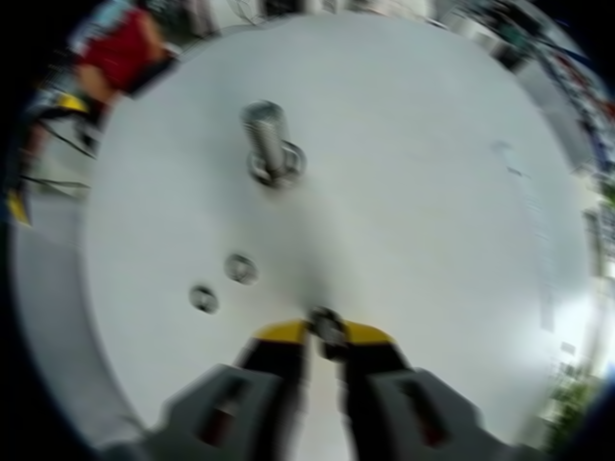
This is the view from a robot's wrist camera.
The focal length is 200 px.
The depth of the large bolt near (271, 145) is 10.5 cm.
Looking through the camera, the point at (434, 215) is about 14.9 cm away.
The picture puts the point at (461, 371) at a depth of 12.2 cm.
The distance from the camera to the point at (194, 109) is 17.0 cm.
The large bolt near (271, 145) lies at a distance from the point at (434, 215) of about 13.7 cm.
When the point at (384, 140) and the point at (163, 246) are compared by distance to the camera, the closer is the point at (163, 246).
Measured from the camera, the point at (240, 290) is 13.6 cm away.
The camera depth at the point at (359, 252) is 14.3 cm.
